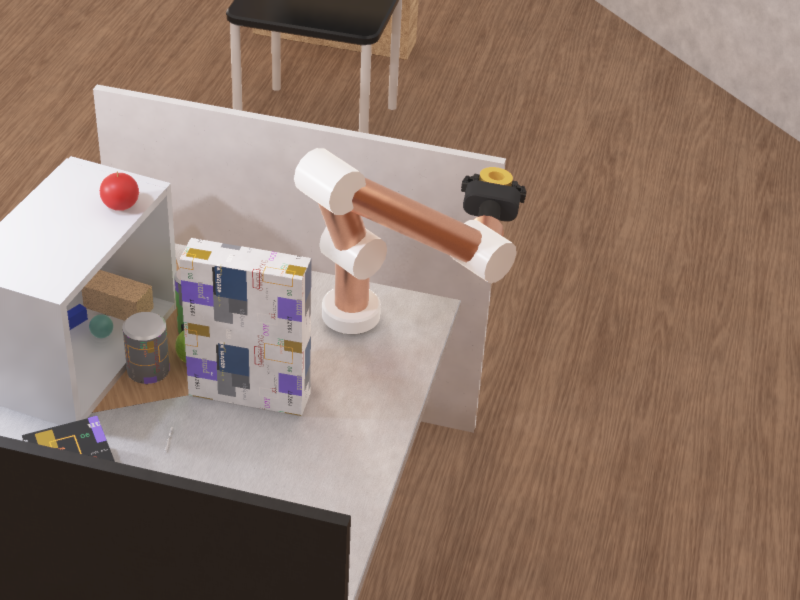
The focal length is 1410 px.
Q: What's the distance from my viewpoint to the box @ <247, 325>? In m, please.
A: 2.31 metres.
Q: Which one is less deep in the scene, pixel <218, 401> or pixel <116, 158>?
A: Pixel <218, 401>.
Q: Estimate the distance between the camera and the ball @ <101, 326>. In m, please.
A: 2.49 metres.
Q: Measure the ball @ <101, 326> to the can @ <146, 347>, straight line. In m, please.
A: 0.14 metres.
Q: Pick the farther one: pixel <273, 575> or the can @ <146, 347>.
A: The can @ <146, 347>.
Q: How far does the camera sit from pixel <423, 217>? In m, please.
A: 2.44 metres.
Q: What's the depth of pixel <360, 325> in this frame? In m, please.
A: 2.57 metres.
